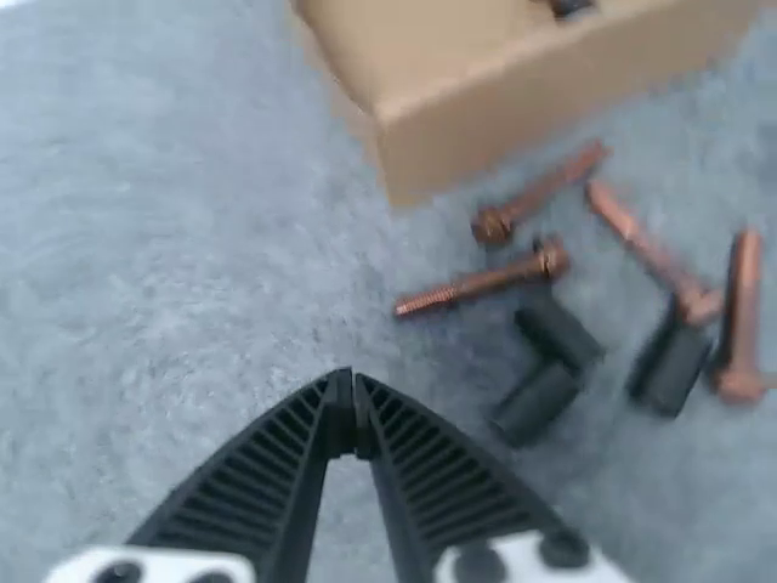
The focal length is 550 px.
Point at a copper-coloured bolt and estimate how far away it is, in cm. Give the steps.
Location: (546, 261)
Edges: (396, 304), (566, 254)
Size in the image = √((566 - 396)² + (304 - 254)²) = 177 px
Actual size ≈ 7.4 cm
Distance from the camera = focal length × actual size / size in the image = 550 × 7.4 / 177 = 23.0 cm
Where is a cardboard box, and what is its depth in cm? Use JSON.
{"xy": [446, 85], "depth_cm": 20.1}
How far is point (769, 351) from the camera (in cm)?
21.7
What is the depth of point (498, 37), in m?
0.29
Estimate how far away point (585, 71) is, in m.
0.23
